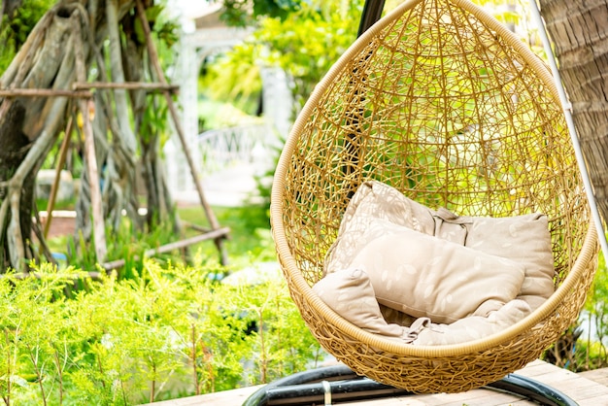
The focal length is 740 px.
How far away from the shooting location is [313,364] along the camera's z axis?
2.87m

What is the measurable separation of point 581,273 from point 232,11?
3.25 metres

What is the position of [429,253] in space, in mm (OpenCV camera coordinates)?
(351, 140, 2055)

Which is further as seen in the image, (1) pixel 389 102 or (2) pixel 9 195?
(2) pixel 9 195

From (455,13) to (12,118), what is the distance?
1.84 metres

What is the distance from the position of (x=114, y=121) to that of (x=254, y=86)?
893cm

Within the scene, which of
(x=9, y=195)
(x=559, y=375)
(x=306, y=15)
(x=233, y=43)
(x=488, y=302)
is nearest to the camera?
(x=488, y=302)

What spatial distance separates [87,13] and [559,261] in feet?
7.86

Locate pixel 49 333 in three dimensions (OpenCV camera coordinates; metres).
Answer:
(-0.68, 0.35, 1.97)

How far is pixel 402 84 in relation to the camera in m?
2.41

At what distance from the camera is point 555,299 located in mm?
1667

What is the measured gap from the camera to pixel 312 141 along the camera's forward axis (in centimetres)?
214

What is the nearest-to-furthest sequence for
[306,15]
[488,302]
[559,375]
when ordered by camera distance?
[488,302] → [559,375] → [306,15]

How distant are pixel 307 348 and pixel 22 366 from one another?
882 mm

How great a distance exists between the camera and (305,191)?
2148 mm

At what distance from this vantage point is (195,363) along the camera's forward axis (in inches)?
89.7

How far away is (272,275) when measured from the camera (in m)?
2.69

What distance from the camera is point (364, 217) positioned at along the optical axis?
2.23 m

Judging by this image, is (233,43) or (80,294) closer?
(80,294)

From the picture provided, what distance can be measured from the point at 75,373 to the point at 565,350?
1747 mm

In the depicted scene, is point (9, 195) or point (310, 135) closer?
point (310, 135)

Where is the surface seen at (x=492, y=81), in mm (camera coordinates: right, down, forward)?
(598, -386, 2330)

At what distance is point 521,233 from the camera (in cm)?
215
